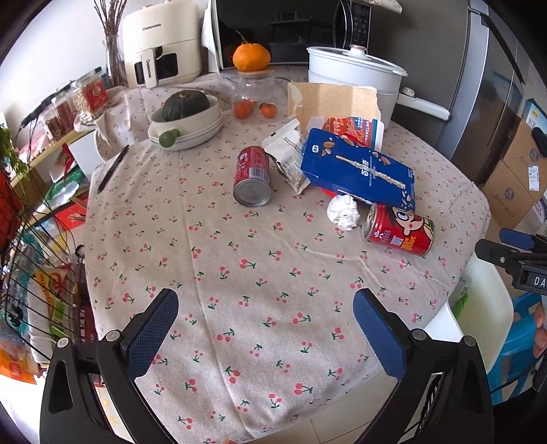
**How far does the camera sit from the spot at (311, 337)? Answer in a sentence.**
Looking through the camera, the spot at (311, 337) is about 18.5 cm away.

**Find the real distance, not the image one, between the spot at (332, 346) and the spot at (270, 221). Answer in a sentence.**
The actual distance between the spot at (332, 346) and the spot at (270, 221) is close to 17.2 cm.

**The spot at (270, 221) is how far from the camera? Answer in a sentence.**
Along the camera's viewing axis, the spot at (270, 221) is 27.7 cm out.

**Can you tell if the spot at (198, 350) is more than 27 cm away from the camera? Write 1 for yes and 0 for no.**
0

